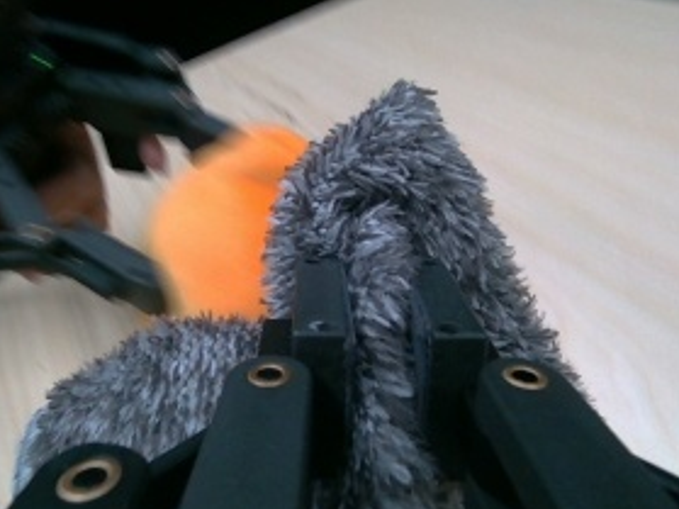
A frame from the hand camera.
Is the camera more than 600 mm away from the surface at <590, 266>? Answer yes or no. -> No
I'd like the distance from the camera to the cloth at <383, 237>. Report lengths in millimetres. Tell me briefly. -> Somewhere near 99 mm.
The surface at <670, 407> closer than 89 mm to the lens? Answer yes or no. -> No
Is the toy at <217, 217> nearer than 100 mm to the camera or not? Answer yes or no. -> No
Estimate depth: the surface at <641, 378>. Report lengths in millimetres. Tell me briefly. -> Estimated at 217 mm.
